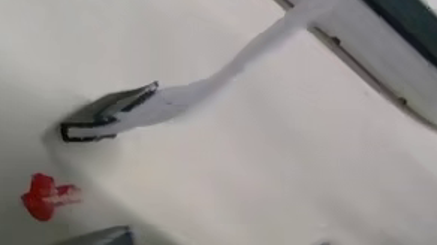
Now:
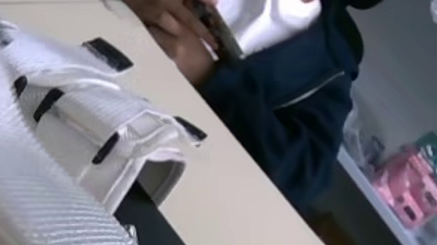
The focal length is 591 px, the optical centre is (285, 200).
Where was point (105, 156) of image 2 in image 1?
out of view
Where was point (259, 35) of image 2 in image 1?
out of view
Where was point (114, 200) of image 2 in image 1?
out of view
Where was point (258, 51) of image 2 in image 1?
out of view
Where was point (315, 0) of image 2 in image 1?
out of view
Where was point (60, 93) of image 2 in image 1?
out of view
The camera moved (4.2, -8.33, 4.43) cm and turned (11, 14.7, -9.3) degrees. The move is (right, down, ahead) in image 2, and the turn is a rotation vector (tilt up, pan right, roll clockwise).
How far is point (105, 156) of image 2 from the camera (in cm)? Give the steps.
Match in image 1: out of view, so can't triangulate
Estimated depth ≈ 23.8 cm
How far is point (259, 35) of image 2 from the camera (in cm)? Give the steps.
Match in image 1: out of view, so can't triangulate
Estimated depth ≈ 97.9 cm
